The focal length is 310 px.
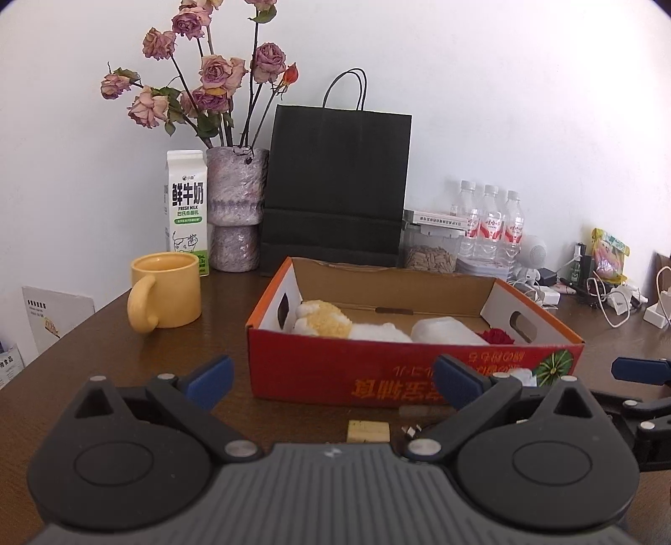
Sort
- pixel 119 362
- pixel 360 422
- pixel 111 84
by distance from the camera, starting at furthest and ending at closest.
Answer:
pixel 111 84 → pixel 119 362 → pixel 360 422

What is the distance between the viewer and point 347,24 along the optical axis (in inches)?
20.87

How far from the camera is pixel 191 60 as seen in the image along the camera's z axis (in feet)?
1.77

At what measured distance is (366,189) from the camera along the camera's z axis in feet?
1.77

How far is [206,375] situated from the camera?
0.11 metres

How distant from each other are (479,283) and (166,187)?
0.54m

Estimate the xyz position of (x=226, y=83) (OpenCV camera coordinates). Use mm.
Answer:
(-170, -310, 403)

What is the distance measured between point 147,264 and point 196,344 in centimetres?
14.3

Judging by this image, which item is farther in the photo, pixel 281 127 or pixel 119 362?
pixel 281 127

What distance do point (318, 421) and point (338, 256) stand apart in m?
0.38

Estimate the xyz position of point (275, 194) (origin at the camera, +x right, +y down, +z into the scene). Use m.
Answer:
(-0.105, -0.155, 0.545)

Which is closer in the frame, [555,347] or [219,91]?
[555,347]

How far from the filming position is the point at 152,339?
12.62 inches

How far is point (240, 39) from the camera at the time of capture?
533mm

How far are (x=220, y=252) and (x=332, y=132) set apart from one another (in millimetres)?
307

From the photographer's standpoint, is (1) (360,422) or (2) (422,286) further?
(2) (422,286)

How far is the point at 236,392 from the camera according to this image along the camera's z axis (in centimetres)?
25.9

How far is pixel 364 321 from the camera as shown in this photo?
42.6 centimetres

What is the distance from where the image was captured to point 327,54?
554mm

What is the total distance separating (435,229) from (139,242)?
2.225 feet

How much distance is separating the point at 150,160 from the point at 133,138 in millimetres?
86

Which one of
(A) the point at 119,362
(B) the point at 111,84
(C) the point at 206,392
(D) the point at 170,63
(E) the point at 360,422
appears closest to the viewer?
(C) the point at 206,392

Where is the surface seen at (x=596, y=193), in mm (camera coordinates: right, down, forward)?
(759, -250, 639)
